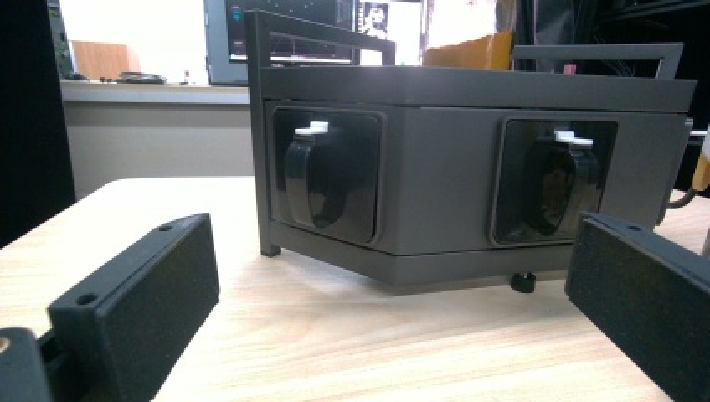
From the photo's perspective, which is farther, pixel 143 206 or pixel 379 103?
pixel 143 206

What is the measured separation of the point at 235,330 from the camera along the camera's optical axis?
0.181 meters

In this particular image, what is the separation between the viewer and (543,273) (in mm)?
248

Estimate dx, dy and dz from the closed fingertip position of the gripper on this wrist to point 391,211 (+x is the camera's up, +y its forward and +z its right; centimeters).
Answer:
(0.2, 7.9, 0.9)

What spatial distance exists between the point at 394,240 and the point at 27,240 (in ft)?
0.941

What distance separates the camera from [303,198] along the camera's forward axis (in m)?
0.187

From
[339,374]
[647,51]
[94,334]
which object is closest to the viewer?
[94,334]

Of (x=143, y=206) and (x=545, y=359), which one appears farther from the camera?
(x=143, y=206)

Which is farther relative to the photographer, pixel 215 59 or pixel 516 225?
pixel 215 59

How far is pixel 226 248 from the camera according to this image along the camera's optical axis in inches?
10.83

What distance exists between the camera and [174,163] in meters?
1.502

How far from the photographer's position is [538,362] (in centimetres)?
16.6

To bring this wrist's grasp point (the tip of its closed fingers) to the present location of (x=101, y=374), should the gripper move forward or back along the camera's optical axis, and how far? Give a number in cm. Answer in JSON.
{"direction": "back", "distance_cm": 5.5}

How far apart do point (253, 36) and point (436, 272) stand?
178mm

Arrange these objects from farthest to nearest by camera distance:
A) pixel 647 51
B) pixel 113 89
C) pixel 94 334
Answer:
pixel 113 89 → pixel 647 51 → pixel 94 334

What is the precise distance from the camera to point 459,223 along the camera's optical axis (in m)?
0.203

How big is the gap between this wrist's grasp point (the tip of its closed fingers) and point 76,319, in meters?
0.079

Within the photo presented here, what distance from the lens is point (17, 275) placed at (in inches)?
8.97

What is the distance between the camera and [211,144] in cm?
152.0

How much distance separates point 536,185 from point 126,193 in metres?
0.411

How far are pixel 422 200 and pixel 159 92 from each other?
1499 mm

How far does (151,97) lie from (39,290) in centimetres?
140.1

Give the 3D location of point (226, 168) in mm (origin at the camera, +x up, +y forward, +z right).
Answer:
(145, 1568, -552)

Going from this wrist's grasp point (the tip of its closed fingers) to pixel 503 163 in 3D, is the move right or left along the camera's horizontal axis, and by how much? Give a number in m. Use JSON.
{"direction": "right", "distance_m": 0.071}

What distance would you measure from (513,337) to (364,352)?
77 mm

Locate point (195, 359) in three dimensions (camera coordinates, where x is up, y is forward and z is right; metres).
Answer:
(-0.070, 0.160, -0.071)

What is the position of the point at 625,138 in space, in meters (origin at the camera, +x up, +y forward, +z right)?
(0.038, 0.216, 0.161)
